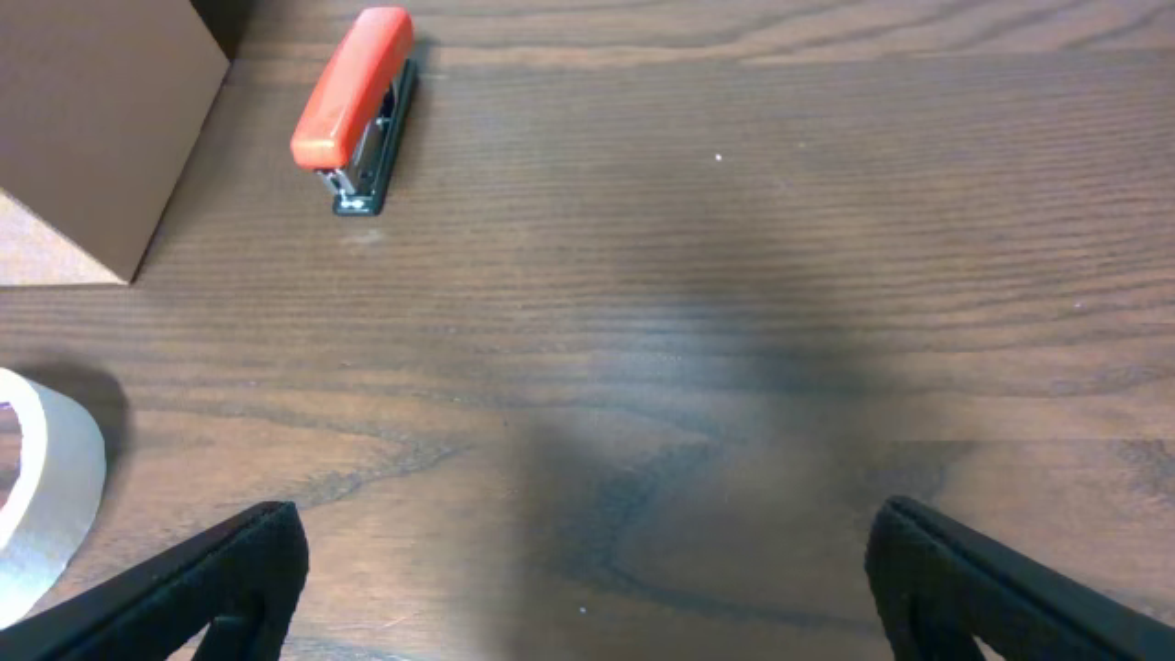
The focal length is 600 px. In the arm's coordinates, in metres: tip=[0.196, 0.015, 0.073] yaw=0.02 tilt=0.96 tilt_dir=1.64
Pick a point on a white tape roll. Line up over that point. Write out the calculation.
White tape roll: at (50, 507)
Going straight down, the gripper lands at: (603, 604)
Error right in the picture ~ -0.170 m
Error up in the picture ~ 0.024 m
Picture right, in the arm's axes = (cos(yaw), sin(yaw)) = (cos(0.02), sin(0.02)) = (1.000, 0.020)
Picture up, in the arm's axes = (-sin(yaw), cos(yaw)) = (-0.020, 1.000)
Move = error right * picture right + error up * picture up = -0.170 * (1.000, 0.020) + 0.024 * (-0.020, 1.000) = (-0.170, 0.021) m
New position = tip + move = (0.196, 0.015) + (-0.170, 0.021) = (0.026, 0.036) m
Length of the move = sqrt((-0.170)**2 + 0.021**2) = 0.171 m
Lined up to begin with (within 0.02 m)? 0.171 >= 0.02, so no
